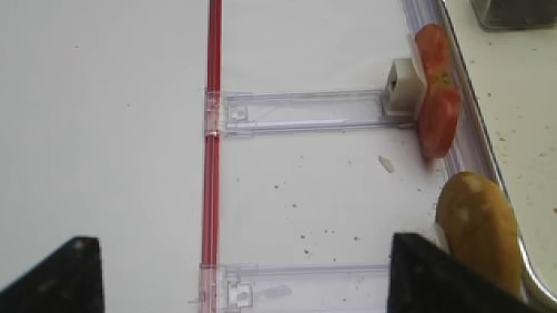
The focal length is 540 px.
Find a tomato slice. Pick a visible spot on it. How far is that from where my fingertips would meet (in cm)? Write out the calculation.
Where the fingertips would meet: pixel (246, 273), depth: about 12.1 cm
Tomato slice: pixel (442, 105), depth: about 33.7 cm
Ahead = object depth - fingertip depth = 33.7 - 12.1 = 21.6 cm
Right of the fingertips: about 12.3 cm
Down from the fingertips: about -5.4 cm
Total distance = sqrt(ahead^2 + right^2 + down^2) = sqrt(21.6^2 + 12.3^2 + (-5.4)^2) = 25.4 cm
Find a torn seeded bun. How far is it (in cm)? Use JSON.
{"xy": [474, 212], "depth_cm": 27.9}
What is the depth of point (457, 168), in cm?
36.7
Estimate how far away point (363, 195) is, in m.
0.362
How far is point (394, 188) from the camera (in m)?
0.364
